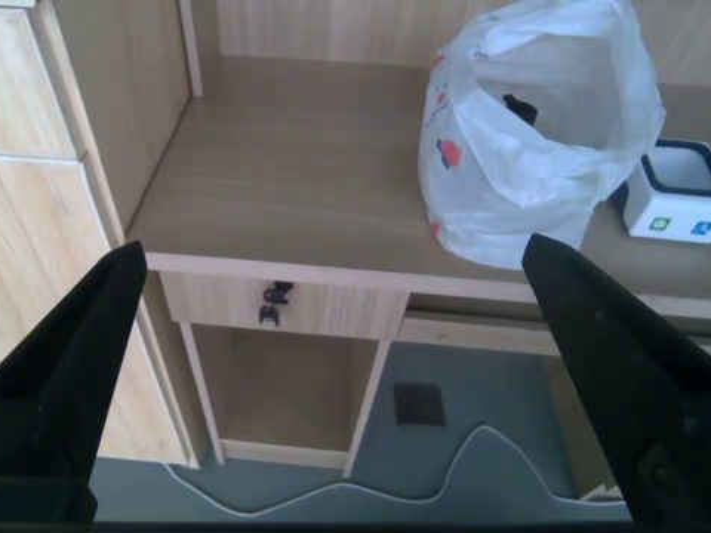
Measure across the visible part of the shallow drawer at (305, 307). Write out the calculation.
Actual size ≈ 28.4 cm
Opposite edges: (167, 296), (402, 316)
Apparent size = √((402 - 167)² + (316 - 296)²) = 236 px
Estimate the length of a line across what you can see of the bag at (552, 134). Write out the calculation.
Actual size ≈ 22.8 cm
Opposite edges: (421, 134), (656, 134)
Apparent size = 656 - 421 = 235 px
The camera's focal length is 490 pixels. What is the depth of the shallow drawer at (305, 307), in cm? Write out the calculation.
Depth = focal length × actual size / apparent size = 490 × 28.4 / 236 = 59.0 cm
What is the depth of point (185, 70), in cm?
68.2
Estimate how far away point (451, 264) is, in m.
0.525
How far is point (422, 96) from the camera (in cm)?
72.6
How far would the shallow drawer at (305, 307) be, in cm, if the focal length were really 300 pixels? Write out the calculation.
Depth = focal length × actual size / apparent size = 300 × 28.4 / 236 = 36.1 cm
